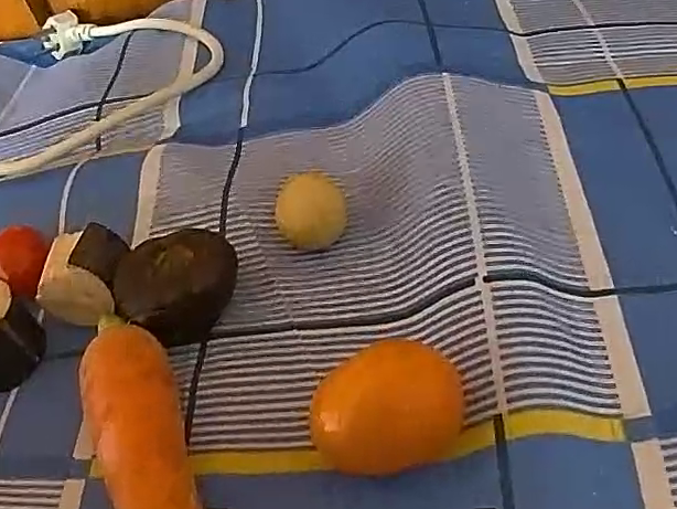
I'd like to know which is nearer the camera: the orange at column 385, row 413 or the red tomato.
the orange
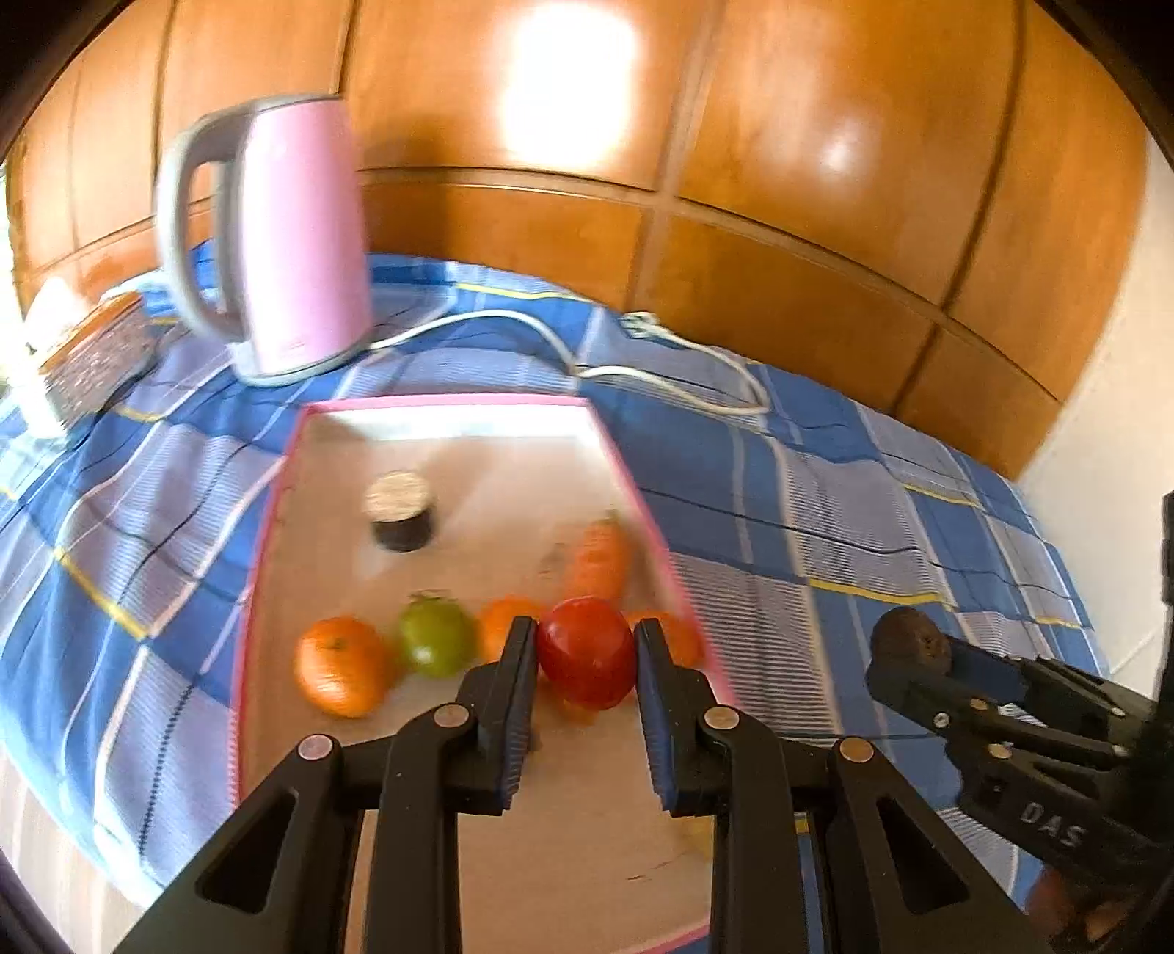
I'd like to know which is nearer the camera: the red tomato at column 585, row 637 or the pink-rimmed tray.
the red tomato
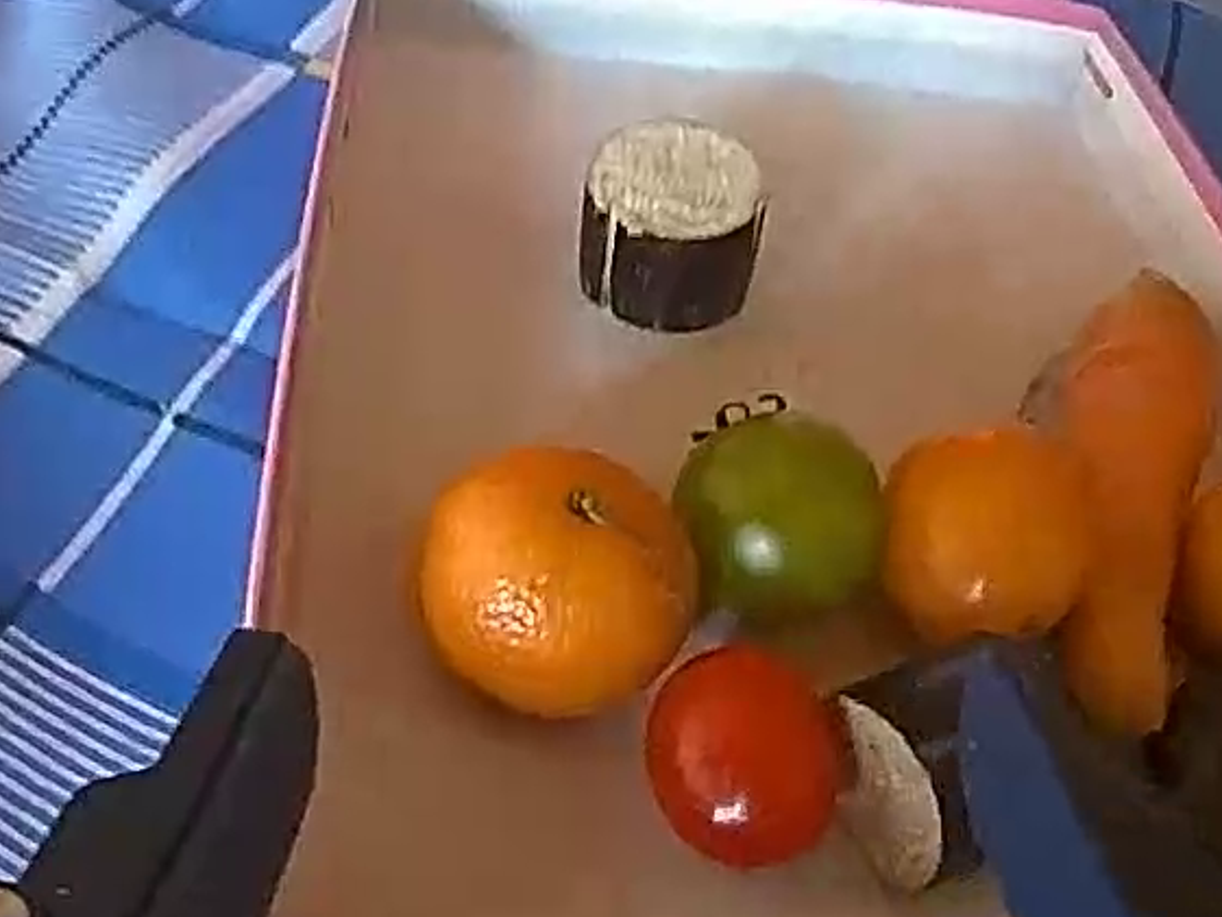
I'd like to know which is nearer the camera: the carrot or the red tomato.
the red tomato
